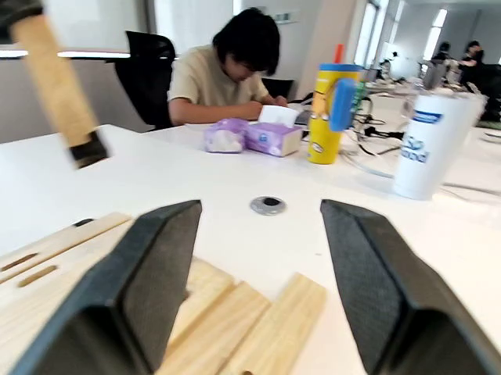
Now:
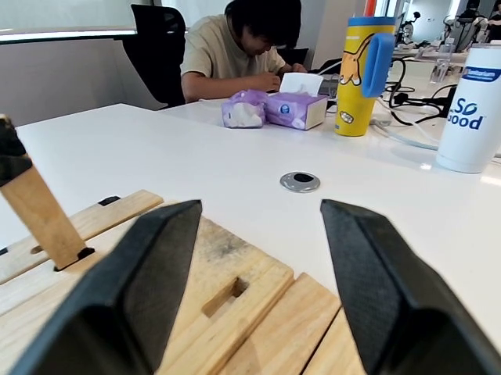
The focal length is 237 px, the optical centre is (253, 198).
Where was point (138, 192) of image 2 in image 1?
[110, 214]
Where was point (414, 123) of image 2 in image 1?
[377, 154]
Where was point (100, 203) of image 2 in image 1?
[75, 225]
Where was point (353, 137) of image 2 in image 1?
[323, 165]
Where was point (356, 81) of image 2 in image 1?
[325, 117]
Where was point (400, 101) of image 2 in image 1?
[368, 133]
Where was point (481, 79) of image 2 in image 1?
[426, 121]
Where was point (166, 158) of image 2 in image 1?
[145, 179]
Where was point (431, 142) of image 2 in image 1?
[391, 172]
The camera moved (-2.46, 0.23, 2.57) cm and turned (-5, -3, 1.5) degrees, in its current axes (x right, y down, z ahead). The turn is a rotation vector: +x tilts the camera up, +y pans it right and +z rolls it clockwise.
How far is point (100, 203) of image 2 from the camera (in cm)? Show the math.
Same point in image 1: (75, 225)
Lens distortion: small
Corrected for the turn = (75, 225) rotated by (5, 3, -1.5) degrees = (95, 208)
Shift in x = 95 - 100 = -5 px, too small to triangulate
Depth by eye ≈ 28.6 cm
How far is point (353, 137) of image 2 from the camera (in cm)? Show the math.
Same point in image 1: (323, 165)
Lens distortion: small
Corrected for the turn = (323, 165) rotated by (5, 3, -1.5) degrees = (337, 141)
Shift in x = 337 - 353 = -16 px
Pixels from centre = 337 - 253 = 84 px
Depth = (focal length × move right - pixels from centre × move ahead) / shift = (237 × (-2.46) - 84 × 2.57) / (-16) = (-583.02 - 215.88) / (-16) = -798.9 / (-16) = 49.9 cm
